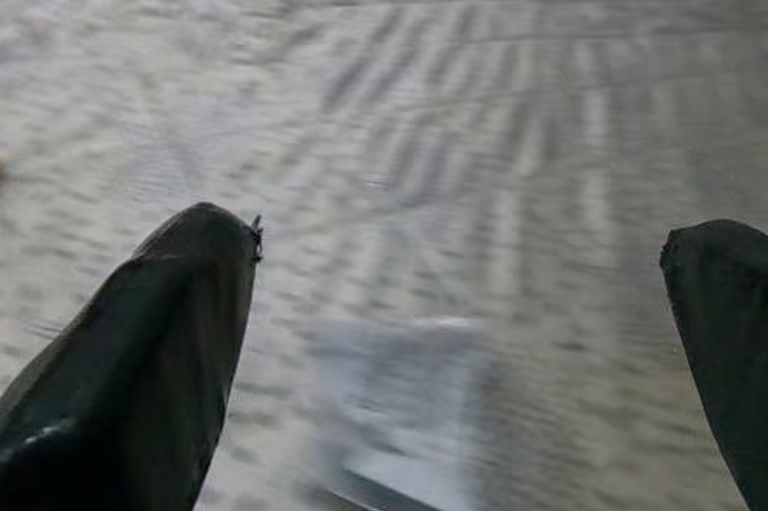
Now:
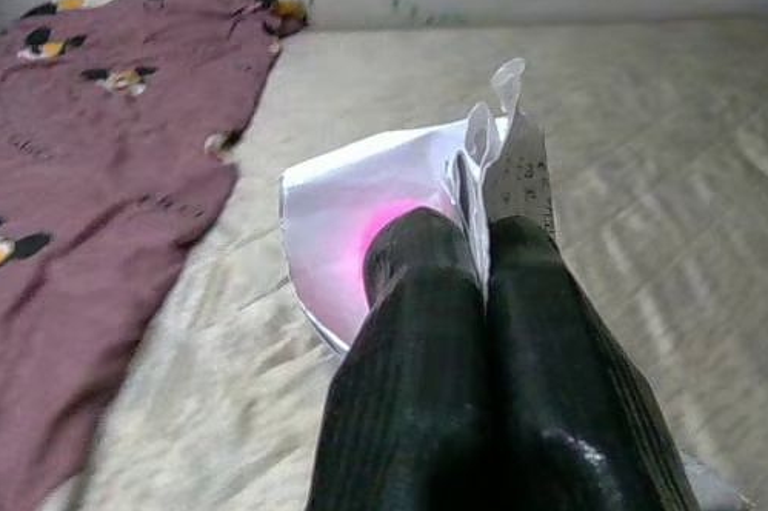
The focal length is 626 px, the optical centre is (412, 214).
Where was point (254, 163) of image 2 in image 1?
out of view
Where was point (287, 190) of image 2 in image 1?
moved
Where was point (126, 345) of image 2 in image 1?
out of view
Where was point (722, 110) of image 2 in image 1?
[762, 11]
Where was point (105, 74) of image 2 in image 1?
out of view
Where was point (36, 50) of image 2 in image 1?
out of view
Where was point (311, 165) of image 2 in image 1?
moved
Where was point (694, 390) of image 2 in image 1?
[610, 170]
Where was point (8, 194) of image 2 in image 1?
out of view
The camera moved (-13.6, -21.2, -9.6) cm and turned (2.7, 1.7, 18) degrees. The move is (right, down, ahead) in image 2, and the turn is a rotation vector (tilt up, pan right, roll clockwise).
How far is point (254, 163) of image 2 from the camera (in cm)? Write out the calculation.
In image 1: out of view, so can't triangulate
Depth ≈ 91.5 cm
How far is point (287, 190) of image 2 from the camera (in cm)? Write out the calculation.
In image 1: it moved, so can't triangulate
Depth ≈ 13.0 cm
